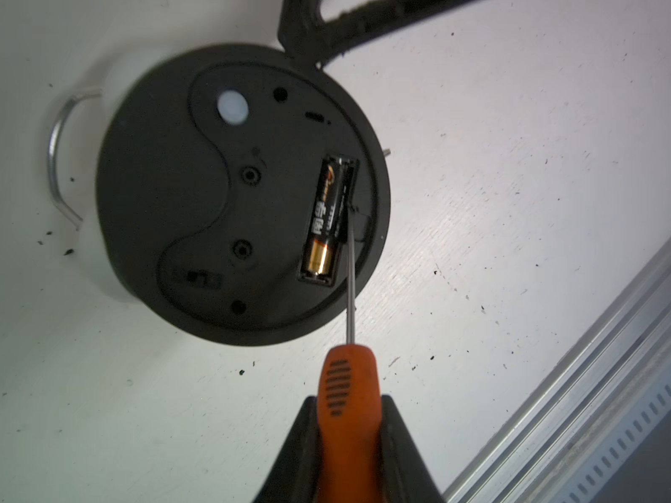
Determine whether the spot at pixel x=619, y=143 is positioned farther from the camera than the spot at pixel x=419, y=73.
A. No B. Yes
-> B.
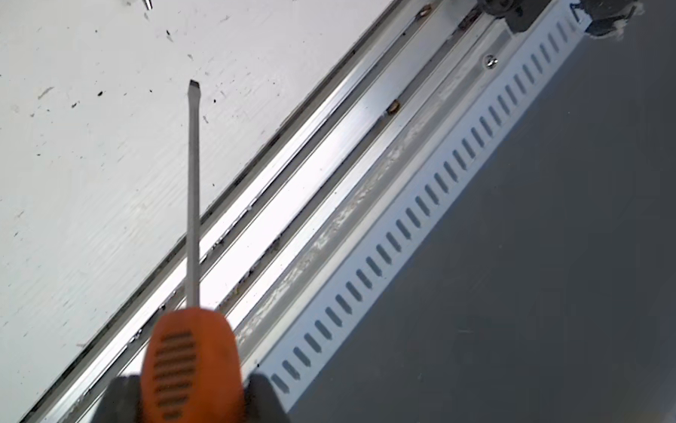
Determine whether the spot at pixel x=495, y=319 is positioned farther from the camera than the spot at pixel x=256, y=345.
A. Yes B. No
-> A.
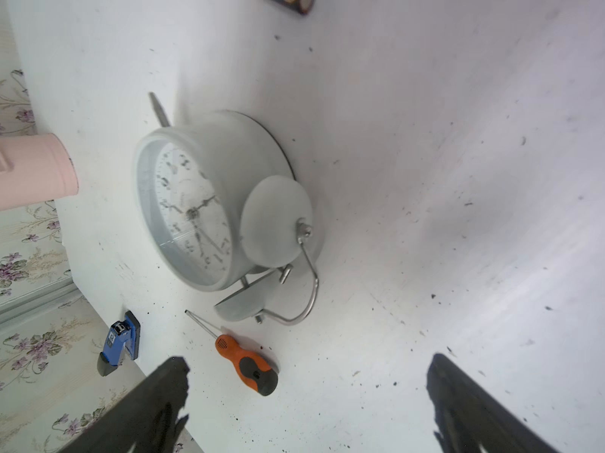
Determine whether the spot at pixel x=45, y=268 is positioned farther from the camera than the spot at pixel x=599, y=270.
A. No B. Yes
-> B.
